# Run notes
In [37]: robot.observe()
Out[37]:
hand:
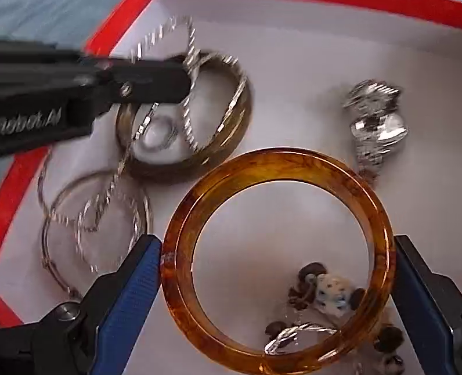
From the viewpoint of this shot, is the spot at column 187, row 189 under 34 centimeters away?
yep
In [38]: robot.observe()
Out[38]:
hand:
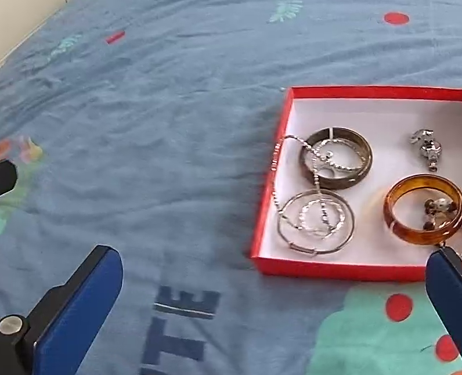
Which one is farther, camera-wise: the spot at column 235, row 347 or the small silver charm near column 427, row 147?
the small silver charm near column 427, row 147
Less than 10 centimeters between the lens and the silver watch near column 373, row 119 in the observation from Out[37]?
nope
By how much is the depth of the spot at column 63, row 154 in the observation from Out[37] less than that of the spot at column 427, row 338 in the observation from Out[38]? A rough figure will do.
3 centimeters
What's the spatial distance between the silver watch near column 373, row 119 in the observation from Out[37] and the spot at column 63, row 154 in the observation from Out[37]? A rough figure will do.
approximately 16 centimeters
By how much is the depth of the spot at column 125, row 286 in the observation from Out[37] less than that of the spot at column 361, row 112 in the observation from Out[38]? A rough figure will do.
29 centimeters
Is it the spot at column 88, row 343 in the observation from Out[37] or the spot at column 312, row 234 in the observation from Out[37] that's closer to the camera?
the spot at column 88, row 343 in the observation from Out[37]
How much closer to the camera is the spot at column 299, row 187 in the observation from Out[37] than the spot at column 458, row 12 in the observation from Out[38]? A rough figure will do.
34 centimeters
